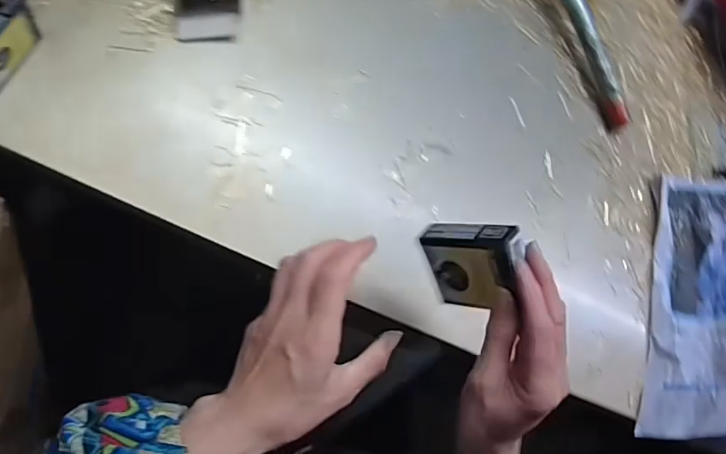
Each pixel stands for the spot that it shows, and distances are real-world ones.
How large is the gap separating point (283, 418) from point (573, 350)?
11.44 inches

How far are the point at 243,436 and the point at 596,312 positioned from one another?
351 mm

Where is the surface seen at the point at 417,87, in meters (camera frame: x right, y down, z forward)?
(0.054, -0.126, 0.474)

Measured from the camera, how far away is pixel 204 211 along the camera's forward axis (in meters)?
0.38

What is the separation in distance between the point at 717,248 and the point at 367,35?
1.509ft

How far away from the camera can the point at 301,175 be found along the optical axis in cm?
41.4

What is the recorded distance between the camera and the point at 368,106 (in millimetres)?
452

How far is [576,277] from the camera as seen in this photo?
474 millimetres

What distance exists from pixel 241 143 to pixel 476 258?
20.5 centimetres

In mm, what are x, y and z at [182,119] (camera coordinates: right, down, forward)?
(-142, -87, 397)

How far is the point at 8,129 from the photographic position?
348mm

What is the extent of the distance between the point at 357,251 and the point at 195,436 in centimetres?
15.3

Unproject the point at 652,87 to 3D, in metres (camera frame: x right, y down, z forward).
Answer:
(0.387, -0.168, 0.592)

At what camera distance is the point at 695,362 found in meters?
0.46

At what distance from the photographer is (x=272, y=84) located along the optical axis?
1.416ft

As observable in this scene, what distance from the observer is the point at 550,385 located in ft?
0.98

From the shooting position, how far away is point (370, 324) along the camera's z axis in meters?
0.41
